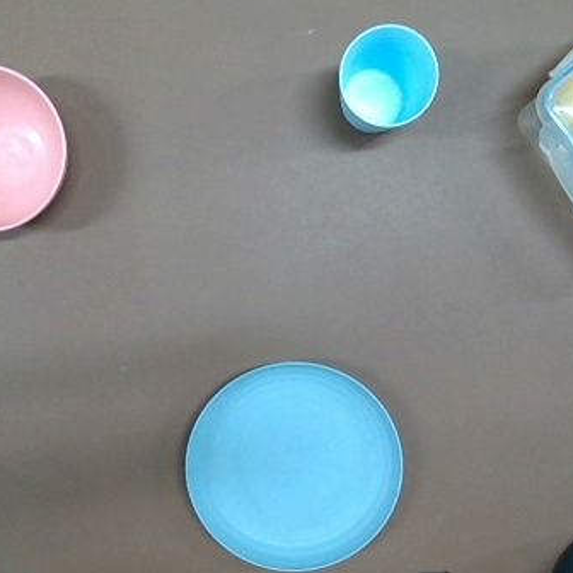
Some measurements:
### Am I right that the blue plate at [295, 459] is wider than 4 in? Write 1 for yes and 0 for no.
1

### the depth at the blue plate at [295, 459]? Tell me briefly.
The depth is 24.5 in.

